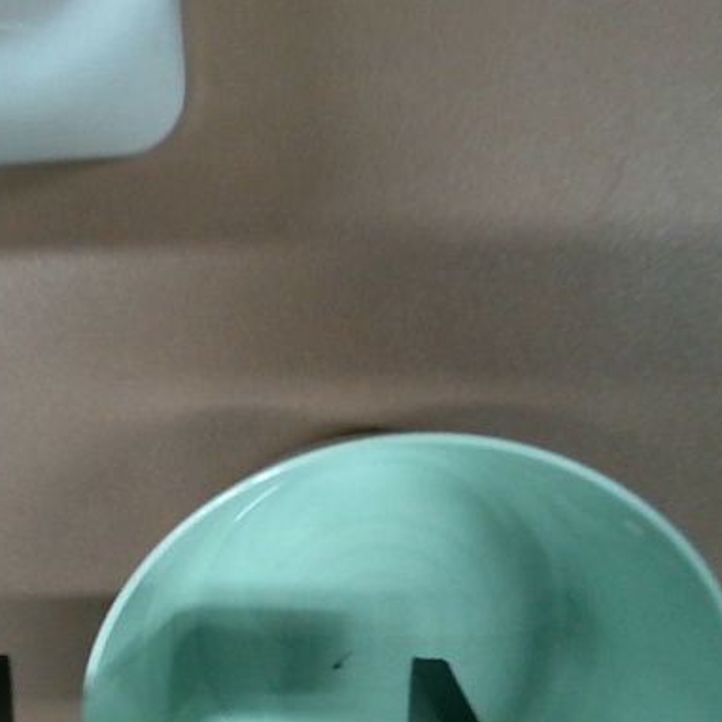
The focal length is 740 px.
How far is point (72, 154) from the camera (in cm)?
14.9
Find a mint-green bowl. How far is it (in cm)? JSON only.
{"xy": [246, 700], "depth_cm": 17.6}
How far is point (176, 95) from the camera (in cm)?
14.7
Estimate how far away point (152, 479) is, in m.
0.166
